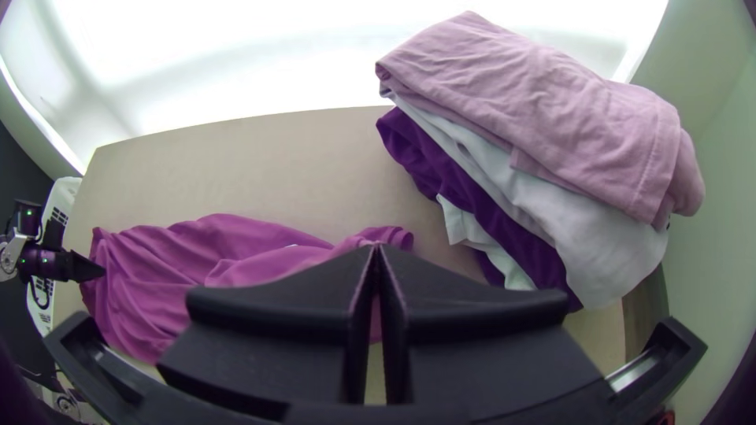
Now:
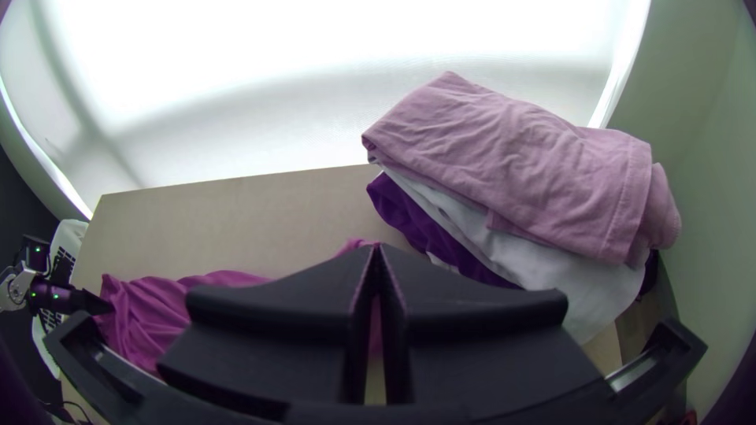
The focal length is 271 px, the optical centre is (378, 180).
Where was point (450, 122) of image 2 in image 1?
[473, 55]
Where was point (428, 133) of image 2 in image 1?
[448, 64]
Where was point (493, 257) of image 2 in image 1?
[516, 201]
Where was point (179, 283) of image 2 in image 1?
[170, 230]
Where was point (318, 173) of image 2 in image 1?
[322, 113]
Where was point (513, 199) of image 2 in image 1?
[541, 137]
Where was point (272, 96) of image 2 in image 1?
[276, 34]
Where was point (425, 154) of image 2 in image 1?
[446, 84]
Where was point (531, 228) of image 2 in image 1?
[559, 171]
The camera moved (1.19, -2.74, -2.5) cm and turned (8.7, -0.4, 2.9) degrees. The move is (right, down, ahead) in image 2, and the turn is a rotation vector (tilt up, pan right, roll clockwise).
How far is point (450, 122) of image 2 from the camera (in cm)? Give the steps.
Same point in image 1: (473, 55)
Lens distortion: too large to triangulate
Depth ≈ 25.9 cm
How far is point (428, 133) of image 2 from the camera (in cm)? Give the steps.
Same point in image 1: (448, 64)
Lens distortion: too large to triangulate
Depth ≈ 26.5 cm
